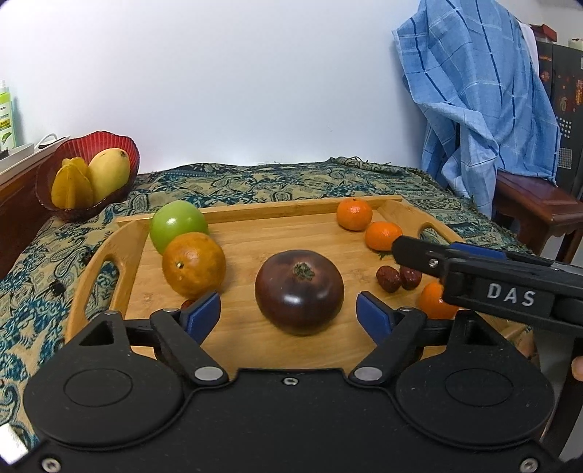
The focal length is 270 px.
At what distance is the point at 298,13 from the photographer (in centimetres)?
50.3

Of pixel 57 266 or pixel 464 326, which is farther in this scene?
pixel 57 266

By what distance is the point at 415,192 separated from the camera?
479 millimetres

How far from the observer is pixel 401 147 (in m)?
0.748

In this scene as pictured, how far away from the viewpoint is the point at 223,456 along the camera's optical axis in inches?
1.38

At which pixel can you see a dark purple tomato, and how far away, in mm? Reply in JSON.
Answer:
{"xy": [300, 291], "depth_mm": 178}

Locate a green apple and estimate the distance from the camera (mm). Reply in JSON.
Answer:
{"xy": [177, 224], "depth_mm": 233}

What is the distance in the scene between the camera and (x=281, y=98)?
61.0 cm

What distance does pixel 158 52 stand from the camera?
1.574 ft

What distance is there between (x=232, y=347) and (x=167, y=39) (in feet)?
2.116

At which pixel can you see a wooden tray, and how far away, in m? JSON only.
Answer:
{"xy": [255, 237], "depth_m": 0.299}

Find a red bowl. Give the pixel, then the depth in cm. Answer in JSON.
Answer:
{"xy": [91, 146], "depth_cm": 44.8}

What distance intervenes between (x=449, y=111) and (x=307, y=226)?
0.500 metres

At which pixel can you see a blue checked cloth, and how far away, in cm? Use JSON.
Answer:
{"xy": [481, 95], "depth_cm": 53.6}

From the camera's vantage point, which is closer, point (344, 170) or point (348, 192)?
point (348, 192)

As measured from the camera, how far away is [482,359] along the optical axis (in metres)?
0.055

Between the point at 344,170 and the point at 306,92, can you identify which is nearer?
the point at 344,170

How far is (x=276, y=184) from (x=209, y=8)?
0.464 metres

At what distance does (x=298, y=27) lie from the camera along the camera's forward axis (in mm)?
522

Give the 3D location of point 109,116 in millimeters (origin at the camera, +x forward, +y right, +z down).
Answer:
(520, -445, -278)

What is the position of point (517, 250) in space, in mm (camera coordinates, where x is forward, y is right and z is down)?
(319, 361, 33)

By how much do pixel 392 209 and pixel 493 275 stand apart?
0.856ft
